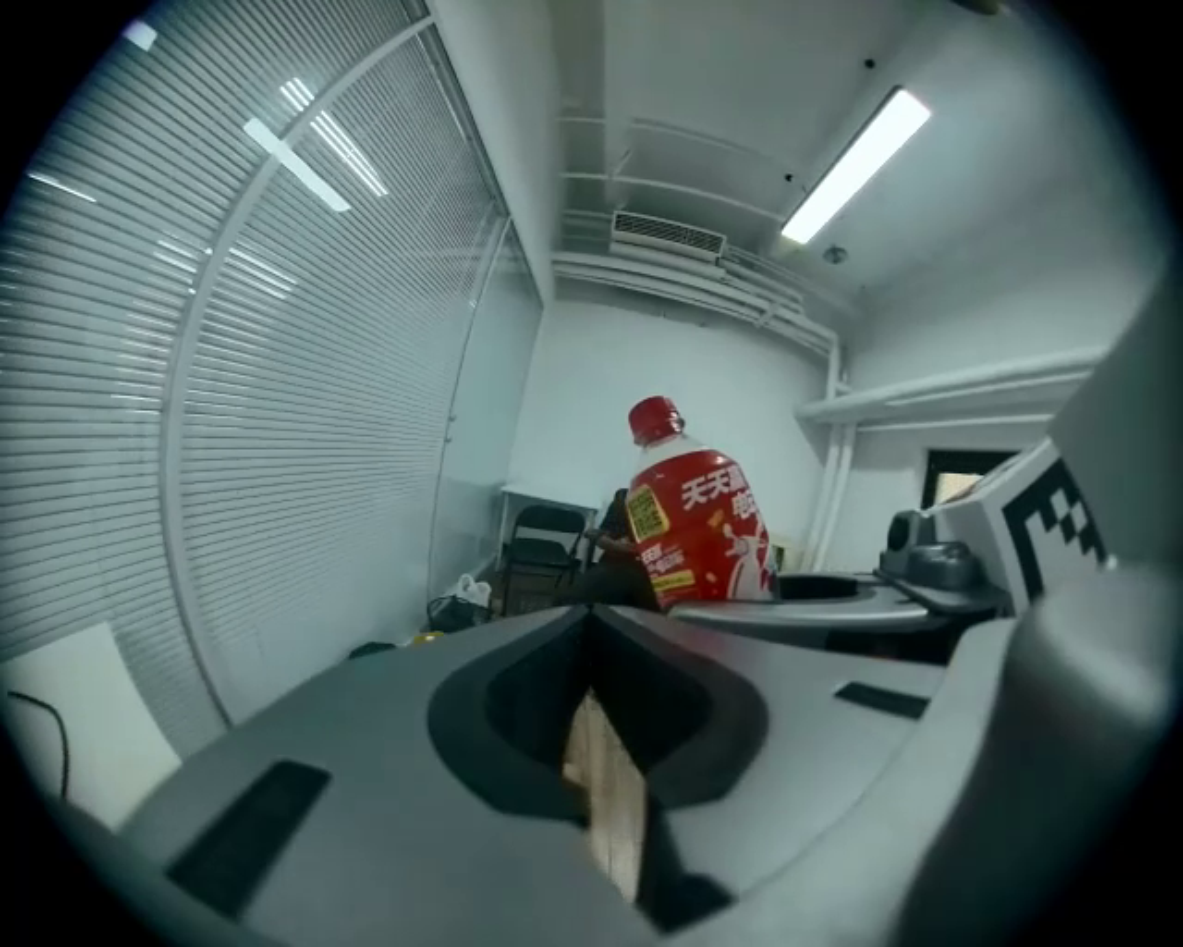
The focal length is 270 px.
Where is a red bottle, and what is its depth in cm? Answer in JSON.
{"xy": [699, 528], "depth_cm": 10.9}
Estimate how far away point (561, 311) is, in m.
2.207
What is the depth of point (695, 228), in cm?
147.8
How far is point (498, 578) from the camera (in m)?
2.009
